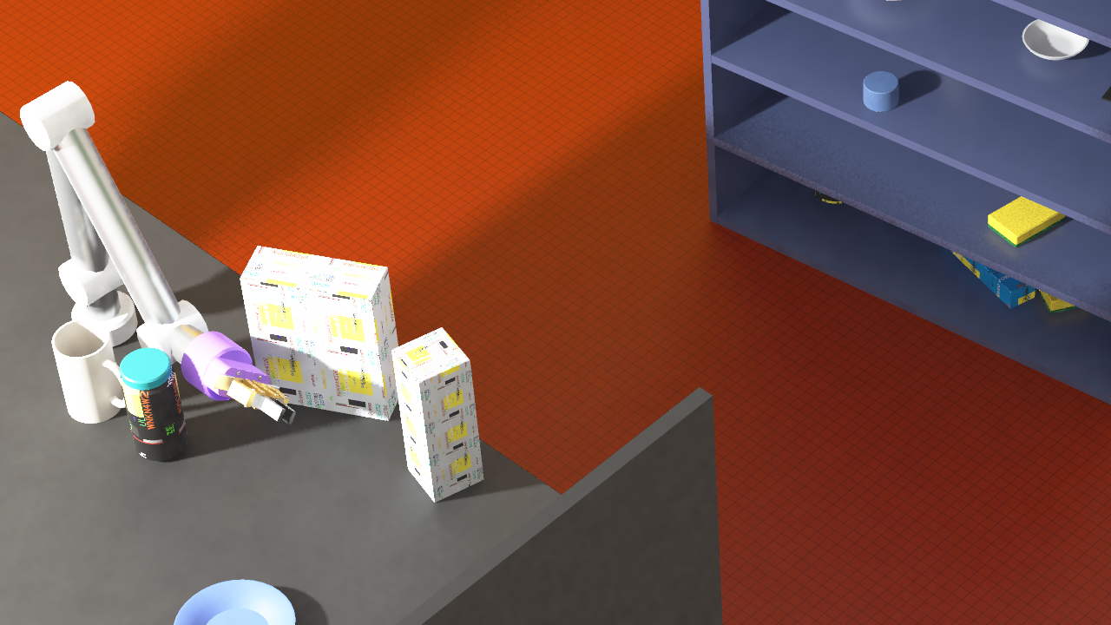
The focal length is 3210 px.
**Along the viewing direction, how far away is the mug located at [88, 371] (cm)? A rough figure will do. Digits only.**
392

**How far away from the viewer does the box located at [323, 330] sit (cm)? A rough figure will do. Digits only.**
388

**Is the gap between the camera and the jar located at [153, 404] smaller than 260 cm?**
No

**What's the depth to the surface at [46, 225] (cm)? A rough figure will do. Digits only.**
426

**Checking: how far is the surface at [347, 248] from the mug located at [88, 371] (cm)? A rough figure will do. Digits only.**
158

**What is the Euclidean distance between the jar located at [153, 404] and the box located at [323, 330] (cm)? A rough figure will do. Digits only.**
22

